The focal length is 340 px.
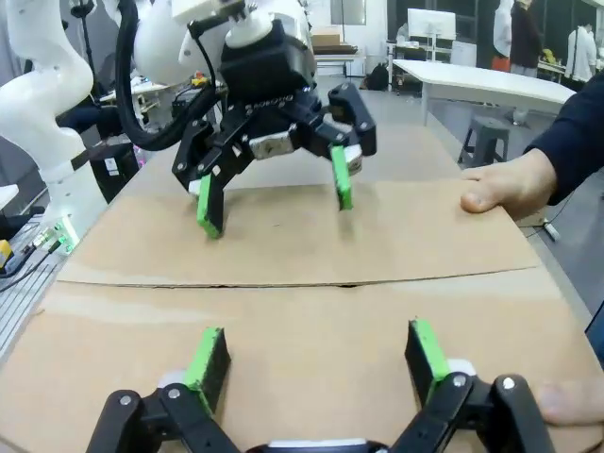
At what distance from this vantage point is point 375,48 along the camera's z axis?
15.524ft

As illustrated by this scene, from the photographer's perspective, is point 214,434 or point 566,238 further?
point 566,238

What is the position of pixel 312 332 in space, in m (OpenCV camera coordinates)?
(0.005, 0.050, 0.169)

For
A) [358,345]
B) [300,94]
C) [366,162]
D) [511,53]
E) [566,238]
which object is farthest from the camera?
[511,53]

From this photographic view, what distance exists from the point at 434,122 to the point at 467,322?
352.9 centimetres

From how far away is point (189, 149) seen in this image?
24.7 cm

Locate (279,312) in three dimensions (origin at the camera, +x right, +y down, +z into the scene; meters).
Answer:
(-0.012, 0.042, 0.181)

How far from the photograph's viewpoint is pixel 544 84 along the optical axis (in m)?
1.440

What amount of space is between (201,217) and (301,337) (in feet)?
0.352

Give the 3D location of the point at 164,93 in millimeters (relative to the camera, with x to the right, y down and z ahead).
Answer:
(-853, -873, 1871)

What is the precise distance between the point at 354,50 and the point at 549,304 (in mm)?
1833

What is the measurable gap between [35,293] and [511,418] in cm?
73.7

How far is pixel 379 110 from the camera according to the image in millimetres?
3519

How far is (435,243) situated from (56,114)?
0.649 metres

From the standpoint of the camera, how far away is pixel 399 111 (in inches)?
137.14

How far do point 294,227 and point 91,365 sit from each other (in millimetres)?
161

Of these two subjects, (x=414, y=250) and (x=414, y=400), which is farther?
(x=414, y=250)

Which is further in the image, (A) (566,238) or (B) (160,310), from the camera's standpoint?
(A) (566,238)

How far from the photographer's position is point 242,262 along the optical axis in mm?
216

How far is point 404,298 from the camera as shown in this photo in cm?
18.2

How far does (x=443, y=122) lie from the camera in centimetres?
318.6

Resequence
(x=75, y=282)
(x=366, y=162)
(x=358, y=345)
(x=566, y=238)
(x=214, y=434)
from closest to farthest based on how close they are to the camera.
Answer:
1. (x=214, y=434)
2. (x=358, y=345)
3. (x=75, y=282)
4. (x=366, y=162)
5. (x=566, y=238)

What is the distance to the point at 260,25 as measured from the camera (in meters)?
0.221
